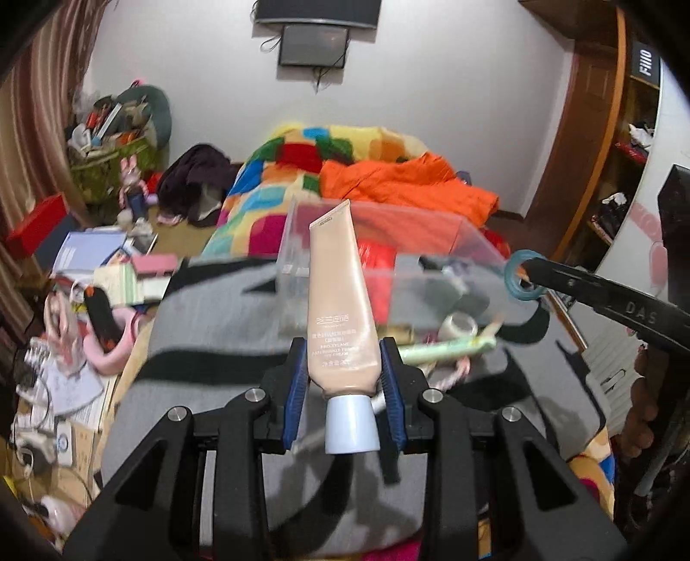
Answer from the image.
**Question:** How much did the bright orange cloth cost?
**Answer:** I can't tell from the photo what the orange cloth cost.

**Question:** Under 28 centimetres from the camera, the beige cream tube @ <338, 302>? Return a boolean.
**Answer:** True

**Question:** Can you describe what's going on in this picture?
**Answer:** A black gripper with blue pads is holding a beige tube with a pale cap in a cluttered room. Behind it are a clear plastic bin on a grey and black cover and a colourful patchwork blanket with an orange cloth on top. A second black gripper marked DAS reaches in from the right, holding a teal ring.

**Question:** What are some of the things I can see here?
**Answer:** There are a beige tube, black grippers, a teal ring, a clear plastic bin, a colourful blanket, an orange cloth, papers, a curtain and shelves.

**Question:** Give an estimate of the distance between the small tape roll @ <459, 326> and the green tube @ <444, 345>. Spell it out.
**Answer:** Four centimetres

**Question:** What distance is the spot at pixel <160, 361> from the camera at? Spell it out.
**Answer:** Nineteen centimetres

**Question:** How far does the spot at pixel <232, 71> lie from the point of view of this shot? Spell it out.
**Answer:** One hundred seventeen centimetres

